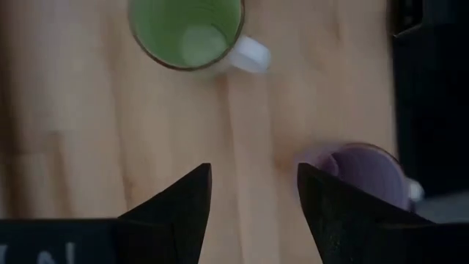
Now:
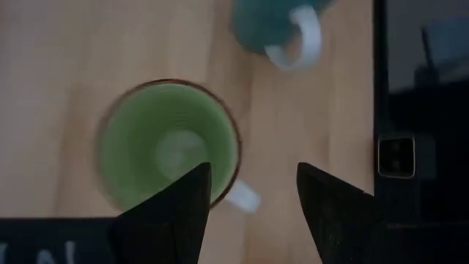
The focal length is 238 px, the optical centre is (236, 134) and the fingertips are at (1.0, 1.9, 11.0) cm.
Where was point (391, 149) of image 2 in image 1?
[405, 6]
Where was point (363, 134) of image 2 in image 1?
[376, 9]
